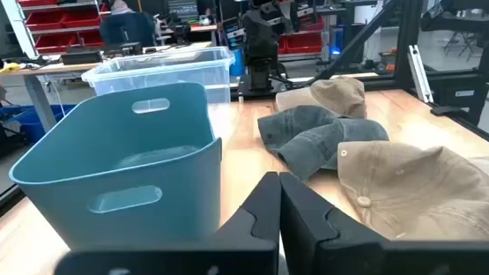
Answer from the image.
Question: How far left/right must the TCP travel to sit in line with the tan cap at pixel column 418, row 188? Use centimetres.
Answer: 18.0 right

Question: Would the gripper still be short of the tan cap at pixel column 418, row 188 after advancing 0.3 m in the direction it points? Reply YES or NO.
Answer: NO

